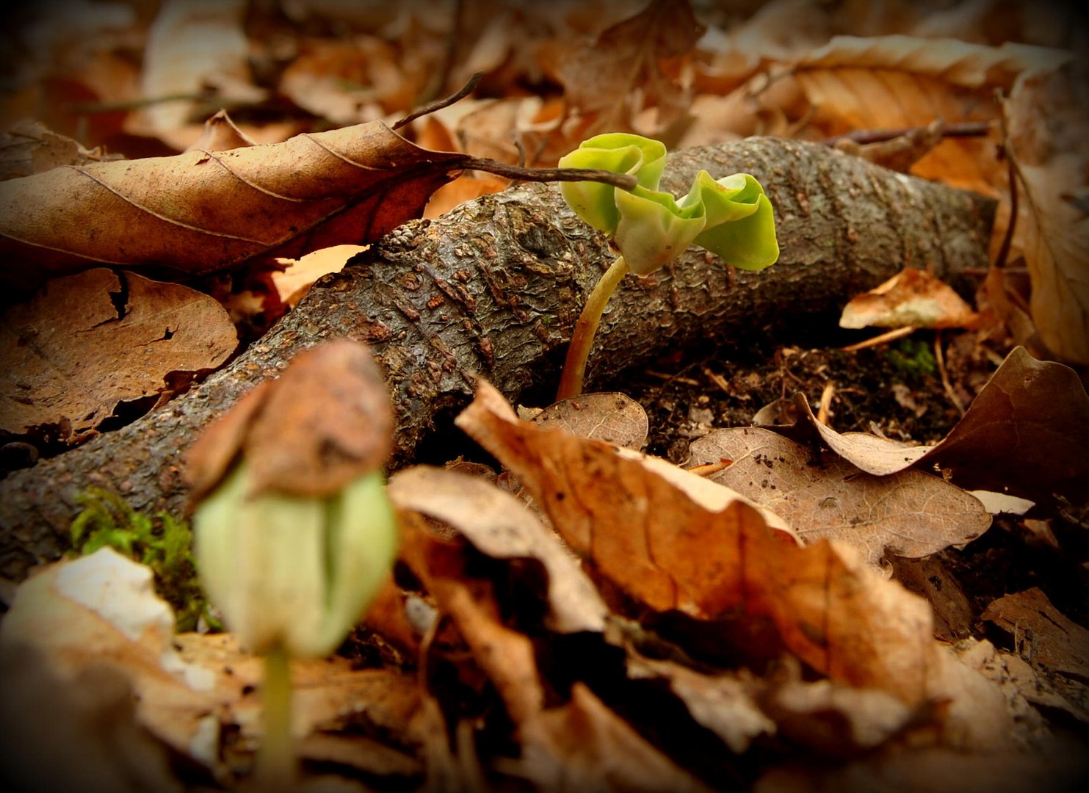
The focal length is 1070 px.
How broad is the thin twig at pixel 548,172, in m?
0.002 metres
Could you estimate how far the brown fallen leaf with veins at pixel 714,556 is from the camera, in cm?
15.3 centimetres
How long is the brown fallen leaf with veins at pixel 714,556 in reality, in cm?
7.8 centimetres
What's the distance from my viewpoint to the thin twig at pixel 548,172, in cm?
17.5 centimetres
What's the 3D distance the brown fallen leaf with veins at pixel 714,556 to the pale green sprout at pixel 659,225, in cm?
5.7 centimetres
